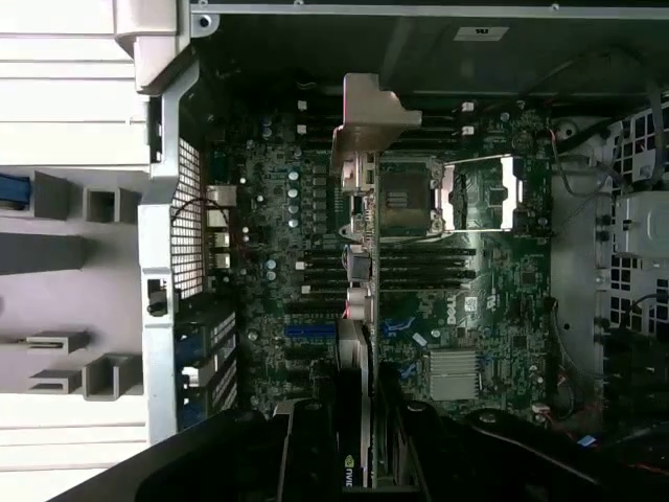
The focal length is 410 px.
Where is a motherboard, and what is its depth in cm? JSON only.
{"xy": [465, 276], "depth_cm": 36.9}
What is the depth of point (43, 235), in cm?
31.9
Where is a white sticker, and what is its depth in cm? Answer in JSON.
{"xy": [467, 33], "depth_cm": 25.8}
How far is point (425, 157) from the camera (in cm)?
36.6
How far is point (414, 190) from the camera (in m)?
0.365
